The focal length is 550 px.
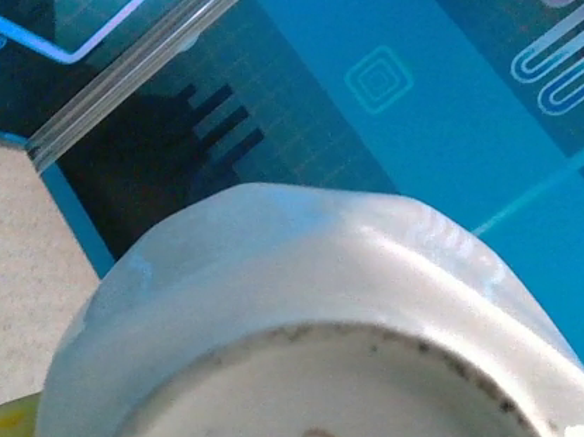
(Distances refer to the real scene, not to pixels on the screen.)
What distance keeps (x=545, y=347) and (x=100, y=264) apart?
830 mm

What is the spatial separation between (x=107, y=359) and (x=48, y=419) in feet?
0.041

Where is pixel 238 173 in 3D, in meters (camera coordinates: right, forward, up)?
(-0.078, 0.808, 0.066)

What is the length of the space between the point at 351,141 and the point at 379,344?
2.362 feet

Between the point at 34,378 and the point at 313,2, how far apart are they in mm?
603

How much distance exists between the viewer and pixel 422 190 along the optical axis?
729 millimetres

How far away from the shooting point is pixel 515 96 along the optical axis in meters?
0.698

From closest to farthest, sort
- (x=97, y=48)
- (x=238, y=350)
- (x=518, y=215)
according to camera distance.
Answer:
(x=238, y=350) < (x=518, y=215) < (x=97, y=48)

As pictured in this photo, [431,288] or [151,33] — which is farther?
[151,33]

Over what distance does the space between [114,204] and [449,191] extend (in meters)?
0.506

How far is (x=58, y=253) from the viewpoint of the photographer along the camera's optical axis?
730 mm

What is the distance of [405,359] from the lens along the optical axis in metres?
0.056

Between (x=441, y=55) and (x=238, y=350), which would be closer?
(x=238, y=350)

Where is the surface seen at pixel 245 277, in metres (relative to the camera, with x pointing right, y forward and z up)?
(-0.005, 0.062, -0.007)

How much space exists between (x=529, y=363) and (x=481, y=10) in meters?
0.749

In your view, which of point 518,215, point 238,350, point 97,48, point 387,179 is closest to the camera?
point 238,350

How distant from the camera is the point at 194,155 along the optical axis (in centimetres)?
83.0

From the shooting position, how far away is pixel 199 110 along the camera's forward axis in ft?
2.728

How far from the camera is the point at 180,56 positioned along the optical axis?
84.4 cm

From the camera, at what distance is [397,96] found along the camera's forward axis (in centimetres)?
74.5

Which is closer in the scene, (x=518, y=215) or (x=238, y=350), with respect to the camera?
(x=238, y=350)

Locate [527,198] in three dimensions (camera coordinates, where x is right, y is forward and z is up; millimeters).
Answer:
(298, 689, 25)

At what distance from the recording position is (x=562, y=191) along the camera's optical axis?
676mm
